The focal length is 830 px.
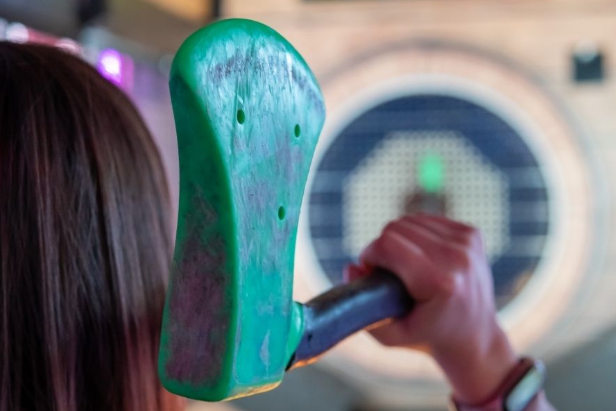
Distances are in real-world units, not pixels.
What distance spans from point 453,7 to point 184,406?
2.40 metres

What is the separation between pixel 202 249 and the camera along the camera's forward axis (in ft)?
1.25

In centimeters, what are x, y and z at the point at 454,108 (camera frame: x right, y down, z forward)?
(50, -33, 285)

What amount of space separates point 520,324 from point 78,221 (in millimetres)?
2425

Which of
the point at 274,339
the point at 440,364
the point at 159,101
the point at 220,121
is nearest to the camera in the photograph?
the point at 220,121

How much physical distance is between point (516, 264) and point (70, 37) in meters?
1.60

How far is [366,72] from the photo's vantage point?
289cm

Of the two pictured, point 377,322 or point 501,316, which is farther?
point 501,316

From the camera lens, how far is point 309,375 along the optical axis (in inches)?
109

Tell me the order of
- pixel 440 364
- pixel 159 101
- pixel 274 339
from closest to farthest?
pixel 274 339 < pixel 440 364 < pixel 159 101

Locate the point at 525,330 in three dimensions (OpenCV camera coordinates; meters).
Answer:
(0.72, 0.41, 2.77)

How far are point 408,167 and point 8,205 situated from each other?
7.86ft

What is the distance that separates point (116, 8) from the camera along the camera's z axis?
7.37 feet

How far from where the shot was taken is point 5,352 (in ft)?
1.71

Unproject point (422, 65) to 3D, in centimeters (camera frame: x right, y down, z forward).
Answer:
(40, -48, 287)

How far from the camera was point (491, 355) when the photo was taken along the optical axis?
2.43ft

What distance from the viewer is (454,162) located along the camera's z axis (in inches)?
111

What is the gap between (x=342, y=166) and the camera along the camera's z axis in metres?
2.89

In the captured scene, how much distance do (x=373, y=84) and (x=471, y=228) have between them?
2226 millimetres

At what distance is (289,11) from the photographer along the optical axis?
296cm

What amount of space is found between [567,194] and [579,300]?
0.36m

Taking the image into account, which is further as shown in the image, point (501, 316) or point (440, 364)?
point (501, 316)

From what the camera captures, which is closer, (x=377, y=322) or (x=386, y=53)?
(x=377, y=322)
